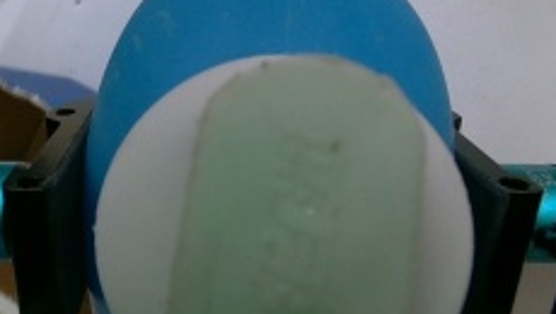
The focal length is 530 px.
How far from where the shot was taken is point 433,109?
8.4cm

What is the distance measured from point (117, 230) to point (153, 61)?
2.7 cm

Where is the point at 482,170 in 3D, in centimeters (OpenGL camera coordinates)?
(3.3, -0.2, -9.2)

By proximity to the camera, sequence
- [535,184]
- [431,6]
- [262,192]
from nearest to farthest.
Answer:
[262,192], [535,184], [431,6]

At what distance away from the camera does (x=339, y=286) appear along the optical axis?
0.063 meters

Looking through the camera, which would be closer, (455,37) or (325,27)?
(325,27)

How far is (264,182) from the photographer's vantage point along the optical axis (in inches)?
2.40

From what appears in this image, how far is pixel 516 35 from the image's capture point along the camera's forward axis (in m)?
0.416

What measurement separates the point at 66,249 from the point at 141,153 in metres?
0.029

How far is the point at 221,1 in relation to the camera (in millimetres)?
79

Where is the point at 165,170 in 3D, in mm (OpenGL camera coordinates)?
(-14, -2, -62)

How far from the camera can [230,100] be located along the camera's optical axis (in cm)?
6.1

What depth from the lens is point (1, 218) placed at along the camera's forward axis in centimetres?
7.7

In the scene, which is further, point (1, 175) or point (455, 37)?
point (455, 37)

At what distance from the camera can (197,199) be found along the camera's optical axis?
0.201 feet

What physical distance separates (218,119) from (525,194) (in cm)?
5.1

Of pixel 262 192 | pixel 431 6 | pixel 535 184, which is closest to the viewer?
pixel 262 192

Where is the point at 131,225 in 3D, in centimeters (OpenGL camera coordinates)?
(-1.8, -0.8, -6.3)

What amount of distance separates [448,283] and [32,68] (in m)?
0.428

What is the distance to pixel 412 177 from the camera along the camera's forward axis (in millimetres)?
65

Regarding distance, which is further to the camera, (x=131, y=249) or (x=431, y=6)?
(x=431, y=6)
